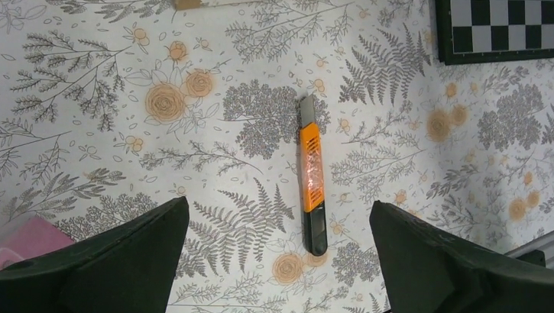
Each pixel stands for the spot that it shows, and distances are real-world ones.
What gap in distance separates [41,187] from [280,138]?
245 millimetres

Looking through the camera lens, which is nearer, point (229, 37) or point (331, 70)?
point (229, 37)

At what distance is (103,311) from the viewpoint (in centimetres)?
8.2

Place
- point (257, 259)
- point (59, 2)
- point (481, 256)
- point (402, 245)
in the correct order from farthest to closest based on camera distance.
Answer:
point (257, 259) > point (59, 2) > point (402, 245) > point (481, 256)

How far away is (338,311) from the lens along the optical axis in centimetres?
42.4

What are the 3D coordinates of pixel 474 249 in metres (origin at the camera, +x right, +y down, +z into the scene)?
(0.055, 0.026, 0.088)

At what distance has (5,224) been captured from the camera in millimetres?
305

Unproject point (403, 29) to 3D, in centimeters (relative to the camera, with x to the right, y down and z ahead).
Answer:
(16.8, -17.0, 43.8)

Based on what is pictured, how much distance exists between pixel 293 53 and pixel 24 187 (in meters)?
0.308

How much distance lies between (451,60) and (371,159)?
0.176 metres

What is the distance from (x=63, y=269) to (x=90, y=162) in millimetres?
286

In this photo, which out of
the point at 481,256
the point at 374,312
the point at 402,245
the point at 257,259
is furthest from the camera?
the point at 374,312

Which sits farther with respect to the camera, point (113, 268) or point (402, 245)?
point (402, 245)

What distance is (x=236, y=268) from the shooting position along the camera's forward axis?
377mm

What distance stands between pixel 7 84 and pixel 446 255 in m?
0.373

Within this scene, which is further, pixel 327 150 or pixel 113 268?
pixel 327 150

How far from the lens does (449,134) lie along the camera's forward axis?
472mm

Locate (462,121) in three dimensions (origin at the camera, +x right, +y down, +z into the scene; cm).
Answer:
(27.5, -5.2, 47.9)

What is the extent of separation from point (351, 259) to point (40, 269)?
39.9 cm

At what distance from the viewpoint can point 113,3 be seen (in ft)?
1.074

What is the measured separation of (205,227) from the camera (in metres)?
0.364

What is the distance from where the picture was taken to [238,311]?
0.379m

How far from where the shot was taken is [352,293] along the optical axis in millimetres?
430
